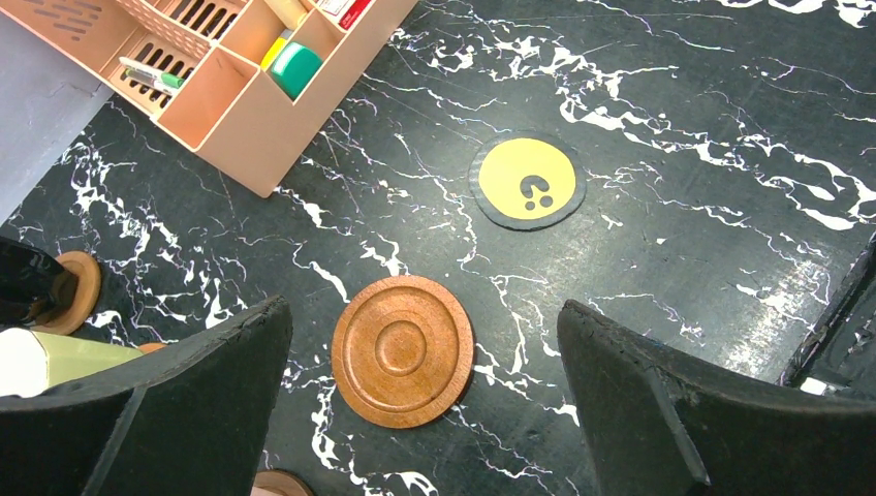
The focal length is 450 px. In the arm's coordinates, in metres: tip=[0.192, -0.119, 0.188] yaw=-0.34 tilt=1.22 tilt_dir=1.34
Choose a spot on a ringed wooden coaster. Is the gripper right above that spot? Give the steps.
Ringed wooden coaster: at (403, 352)
Going straight down, the gripper lands at: (495, 357)
Offset right in the image ~ -0.067 m
Offset up in the image ~ 0.005 m
Image right, in the arm's axes = (cos(yaw), sin(yaw)) = (cos(-0.34), sin(-0.34)) = (0.943, -0.333)
Image up, in the arm's axes = (-sin(yaw), cos(yaw)) = (0.333, 0.943)
Move = offset right * image right + offset up * image up = -0.067 * (0.943, -0.333) + 0.005 * (0.333, 0.943) = (-0.062, 0.027) m
Target = tip + move = (0.192, -0.119) + (-0.062, 0.027) = (0.130, -0.092) m
Length of the move = sqrt((-0.062)**2 + 0.027**2) = 0.068 m
Lined up (within 0.02 m)? 0.068 >= 0.02, so no
